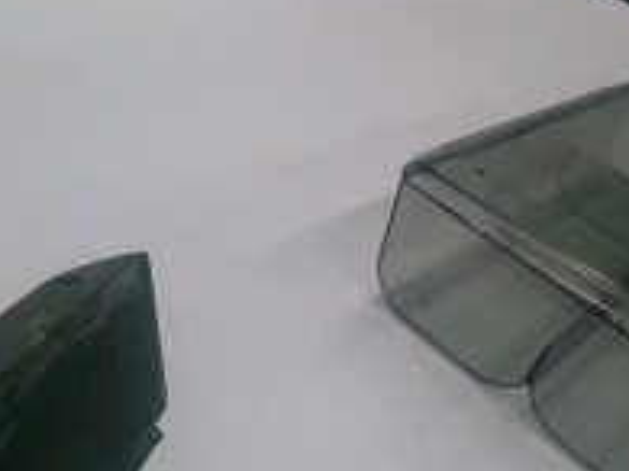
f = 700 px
For the point at 240,191 and the point at 30,256, which is farther from the camera?
The point at 240,191, by depth.

Order the point at 66,450 and the point at 308,346 by distance to the camera: which is closest?
Pretty sure it's the point at 66,450.

Which is closer to the camera if you compare the point at 562,398 and the point at 266,20?
Should be the point at 562,398.

What's the distance to the point at 398,56 from the camera position in centimetres? Roughly is fine.
Close to 40cm.

How far do you reckon the point at 308,346 is from the point at 266,20 in centimetres? Roughly is fine.
Around 24cm, point to point.

Estimate how far the point at 240,191 lies from the point at 398,56 in the physical scene. Report lengths in centimetres. Roughly is fine.
It's about 18cm.

